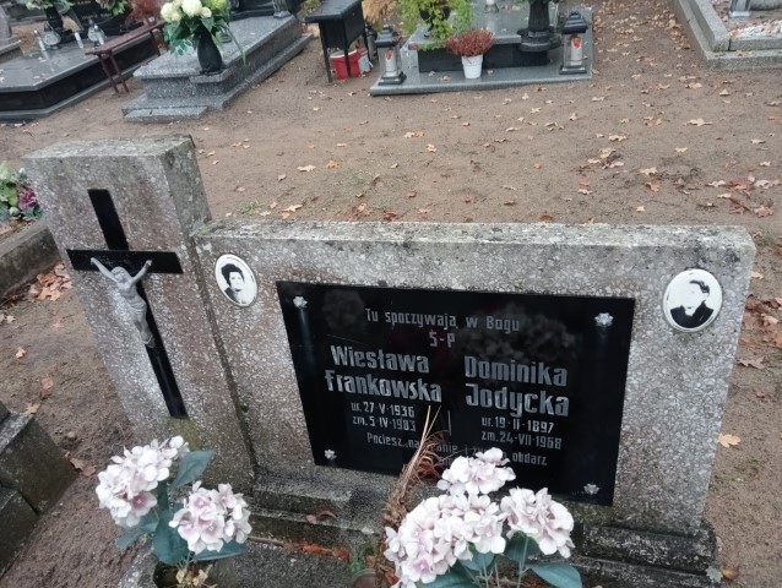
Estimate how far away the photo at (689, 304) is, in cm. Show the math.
Edges: (692, 268), (692, 331)
Physical size ~ 10.0 cm
Size in pixels = 331 - 268 = 63 px
Focal length ~ 630 px
Depth = focal length * physical size / size in pixels = 630 * 10.0 / 63 = 100.0 cm
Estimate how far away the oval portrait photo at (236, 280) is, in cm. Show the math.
Edges: (220, 256), (251, 304)
Physical size ~ 11.3 cm
Size in pixels = sqrt((251 - 220)**2 + (304 - 256)**2) = 57 px
Depth = focal length * physical size / size in pixels = 630 * 11.3 / 57 = 124.9 cm
